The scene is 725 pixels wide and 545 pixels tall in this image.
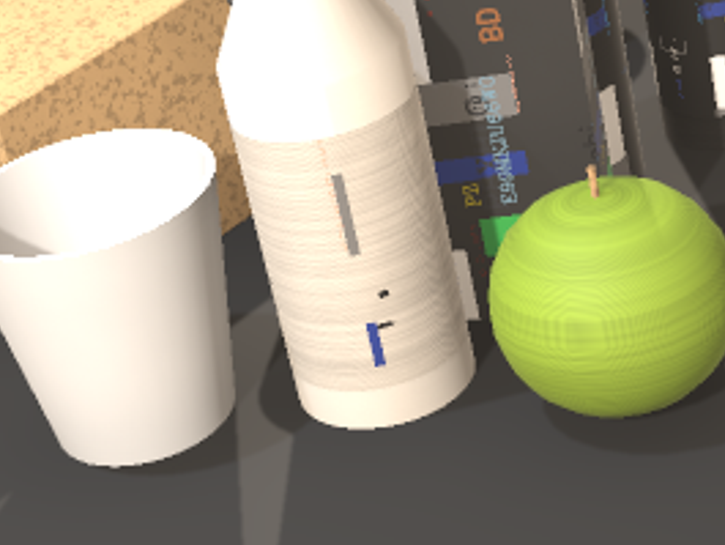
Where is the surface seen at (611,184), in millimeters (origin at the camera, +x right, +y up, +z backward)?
(79, 28, -745)

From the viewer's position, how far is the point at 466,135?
79.8 cm

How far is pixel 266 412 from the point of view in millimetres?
809

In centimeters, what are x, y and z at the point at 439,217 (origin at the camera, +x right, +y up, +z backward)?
(2.5, 1.8, -77.2)

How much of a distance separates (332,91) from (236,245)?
8.09 inches

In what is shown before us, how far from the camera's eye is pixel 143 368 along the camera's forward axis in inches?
30.41

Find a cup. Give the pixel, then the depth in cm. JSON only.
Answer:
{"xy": [116, 305], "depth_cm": 75.5}

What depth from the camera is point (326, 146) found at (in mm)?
735

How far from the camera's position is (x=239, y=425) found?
0.804 meters

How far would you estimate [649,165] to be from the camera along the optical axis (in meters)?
0.911

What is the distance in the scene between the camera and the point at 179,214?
75.3 centimetres

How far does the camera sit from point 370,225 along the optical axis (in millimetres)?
750
